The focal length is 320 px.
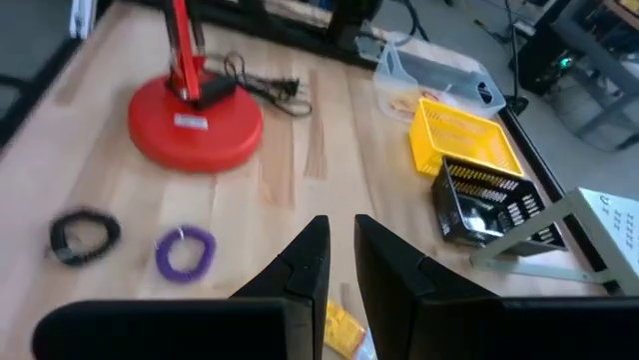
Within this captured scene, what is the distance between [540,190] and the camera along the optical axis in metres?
0.547

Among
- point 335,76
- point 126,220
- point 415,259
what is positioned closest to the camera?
point 415,259

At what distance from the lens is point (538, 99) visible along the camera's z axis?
297.8 centimetres

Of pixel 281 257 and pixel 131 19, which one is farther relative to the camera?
pixel 131 19

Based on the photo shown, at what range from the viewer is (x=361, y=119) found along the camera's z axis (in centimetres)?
50.6

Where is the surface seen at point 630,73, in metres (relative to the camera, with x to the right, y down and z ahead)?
(2.405, -0.790, 2.469)

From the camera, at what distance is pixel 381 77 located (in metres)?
0.555

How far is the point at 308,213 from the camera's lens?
0.366m

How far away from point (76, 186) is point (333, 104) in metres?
0.347

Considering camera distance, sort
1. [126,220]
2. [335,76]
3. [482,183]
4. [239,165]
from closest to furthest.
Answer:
1. [126,220]
2. [239,165]
3. [482,183]
4. [335,76]

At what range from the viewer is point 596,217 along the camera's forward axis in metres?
0.276

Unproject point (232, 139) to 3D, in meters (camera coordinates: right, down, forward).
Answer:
(-0.095, -0.042, 0.363)

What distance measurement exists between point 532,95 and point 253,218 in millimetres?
3453

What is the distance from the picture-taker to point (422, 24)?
3.140 metres

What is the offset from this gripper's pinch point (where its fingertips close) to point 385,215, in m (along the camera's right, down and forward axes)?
(0.074, 0.029, 0.293)

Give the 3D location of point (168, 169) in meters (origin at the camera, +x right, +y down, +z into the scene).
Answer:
(-0.156, -0.008, 0.340)

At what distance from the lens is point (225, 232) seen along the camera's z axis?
12.56 inches

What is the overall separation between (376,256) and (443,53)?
2.513 ft

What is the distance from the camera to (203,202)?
1.085 ft

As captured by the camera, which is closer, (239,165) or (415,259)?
(415,259)

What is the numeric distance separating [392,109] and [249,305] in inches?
21.09

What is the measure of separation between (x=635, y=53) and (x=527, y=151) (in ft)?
11.070

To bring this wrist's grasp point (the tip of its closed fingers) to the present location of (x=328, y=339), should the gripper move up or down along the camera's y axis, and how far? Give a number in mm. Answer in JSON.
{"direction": "down", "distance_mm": 120}

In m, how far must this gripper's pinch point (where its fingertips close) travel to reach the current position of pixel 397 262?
0.038

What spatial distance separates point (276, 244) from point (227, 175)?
3.79 inches

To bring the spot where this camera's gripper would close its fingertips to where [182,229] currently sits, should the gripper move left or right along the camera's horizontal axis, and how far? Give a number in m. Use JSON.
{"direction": "left", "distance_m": 0.136}

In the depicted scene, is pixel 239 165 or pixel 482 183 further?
pixel 482 183
